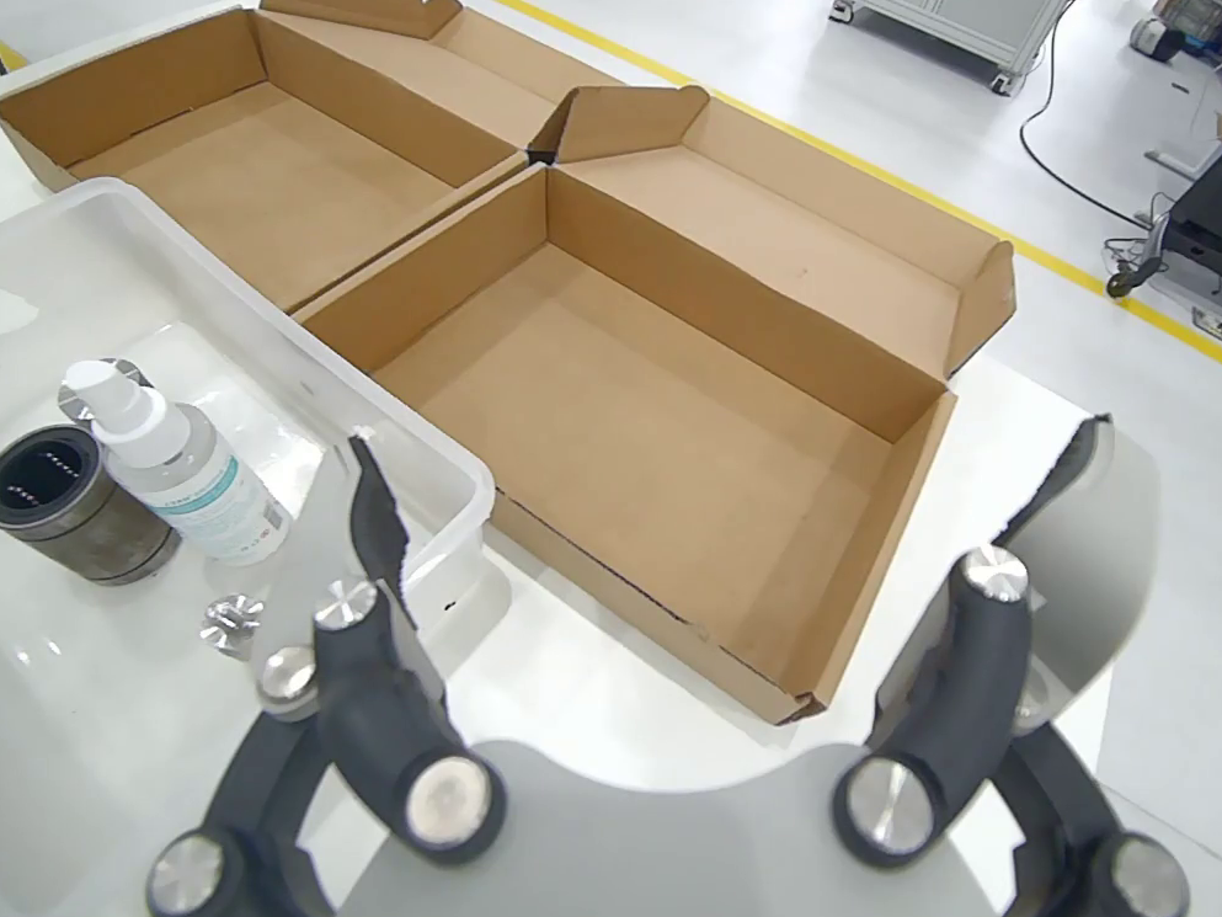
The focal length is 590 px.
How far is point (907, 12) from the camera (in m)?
2.299
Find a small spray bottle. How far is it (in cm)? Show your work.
Pixel: (177, 470)
Opposite edges: (138, 499), (208, 417)
Apparent size = √((208 − 138)² + (499 − 417)²) = 108 px
Real size ≈ 4.3 cm
Distance from the camera = focal length × real size ÷ apparent size = 590 × 4.3 ÷ 108 = 23.5 cm
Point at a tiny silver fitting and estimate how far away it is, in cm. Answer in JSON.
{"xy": [228, 622], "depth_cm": 25.7}
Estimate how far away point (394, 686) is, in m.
0.073
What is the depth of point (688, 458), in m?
0.374
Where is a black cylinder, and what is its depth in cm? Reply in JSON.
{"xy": [65, 505], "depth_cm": 23.1}
